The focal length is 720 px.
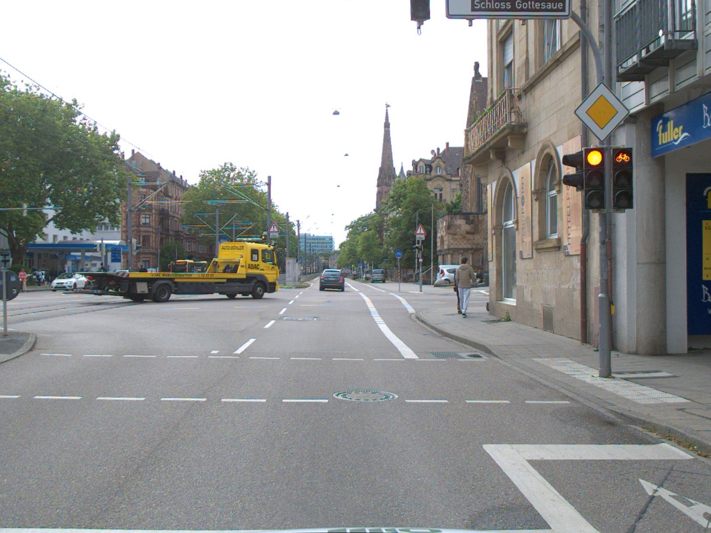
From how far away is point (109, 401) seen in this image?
7.89 m

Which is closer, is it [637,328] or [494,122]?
[637,328]

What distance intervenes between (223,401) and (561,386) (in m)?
4.32

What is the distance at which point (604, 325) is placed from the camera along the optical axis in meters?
12.9

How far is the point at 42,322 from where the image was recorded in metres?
19.0

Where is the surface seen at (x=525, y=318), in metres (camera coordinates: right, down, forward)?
(4.28, 1.25, 18.19)

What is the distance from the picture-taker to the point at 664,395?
8.46 m

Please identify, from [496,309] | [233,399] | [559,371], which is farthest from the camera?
[496,309]

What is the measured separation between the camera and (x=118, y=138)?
79273mm

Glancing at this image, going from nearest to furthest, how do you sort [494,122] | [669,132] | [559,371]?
[559,371]
[669,132]
[494,122]

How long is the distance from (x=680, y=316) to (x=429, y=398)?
624cm

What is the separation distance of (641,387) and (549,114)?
26.9 ft

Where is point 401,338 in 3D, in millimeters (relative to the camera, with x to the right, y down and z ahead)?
(1075, 1581, 16572)

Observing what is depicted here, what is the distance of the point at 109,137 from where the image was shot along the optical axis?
7826 centimetres

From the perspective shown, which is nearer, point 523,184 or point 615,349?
point 615,349

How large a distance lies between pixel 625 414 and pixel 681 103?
6.85m

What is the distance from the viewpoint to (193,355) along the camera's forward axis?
482 inches

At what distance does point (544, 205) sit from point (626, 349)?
5.12 metres

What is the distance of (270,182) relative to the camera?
1985 inches

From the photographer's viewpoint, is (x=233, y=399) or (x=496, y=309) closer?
(x=233, y=399)

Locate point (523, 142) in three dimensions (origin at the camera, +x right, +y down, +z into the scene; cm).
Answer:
(419, -296, 1796)

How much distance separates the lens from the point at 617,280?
41.9ft

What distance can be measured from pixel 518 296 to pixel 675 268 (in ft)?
21.4
